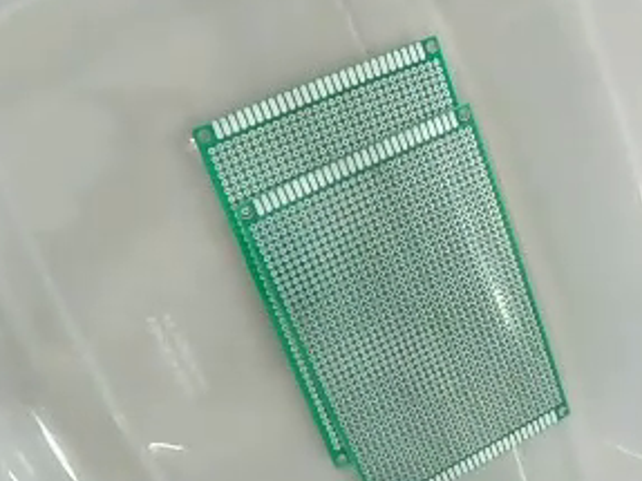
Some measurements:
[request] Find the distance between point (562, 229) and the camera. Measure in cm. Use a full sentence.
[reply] Point (562, 229) appears at a camera distance of 25.8 centimetres.
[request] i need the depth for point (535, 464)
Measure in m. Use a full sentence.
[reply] The camera sees point (535, 464) at a depth of 0.281 metres.
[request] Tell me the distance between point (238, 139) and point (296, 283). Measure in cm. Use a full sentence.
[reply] The straight-line distance between point (238, 139) and point (296, 283) is 4.7 centimetres.
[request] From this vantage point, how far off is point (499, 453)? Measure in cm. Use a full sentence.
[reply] The z-distance from the camera to point (499, 453) is 27.6 centimetres.
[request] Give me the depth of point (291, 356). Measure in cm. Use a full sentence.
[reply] The camera sees point (291, 356) at a depth of 25.2 centimetres.
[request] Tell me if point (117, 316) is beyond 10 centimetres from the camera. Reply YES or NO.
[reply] YES
